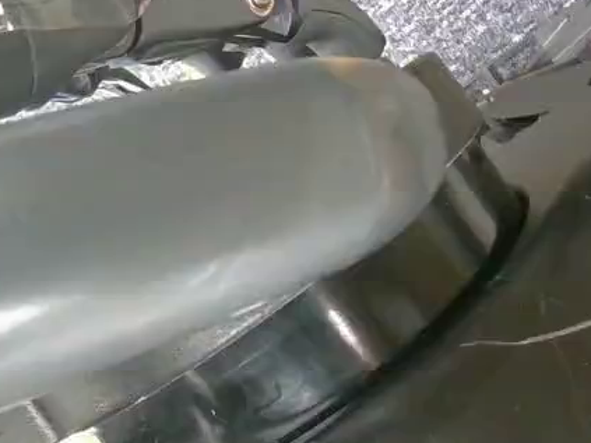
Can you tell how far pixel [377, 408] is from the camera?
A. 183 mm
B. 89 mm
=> B.
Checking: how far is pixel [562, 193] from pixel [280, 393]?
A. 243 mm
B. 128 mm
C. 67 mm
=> C.
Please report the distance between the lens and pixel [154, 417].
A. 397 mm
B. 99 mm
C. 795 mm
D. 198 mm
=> B.
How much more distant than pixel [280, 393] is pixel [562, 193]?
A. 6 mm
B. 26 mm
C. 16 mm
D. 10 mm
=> B.
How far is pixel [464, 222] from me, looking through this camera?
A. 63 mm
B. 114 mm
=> B.
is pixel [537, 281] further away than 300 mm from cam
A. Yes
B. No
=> B.
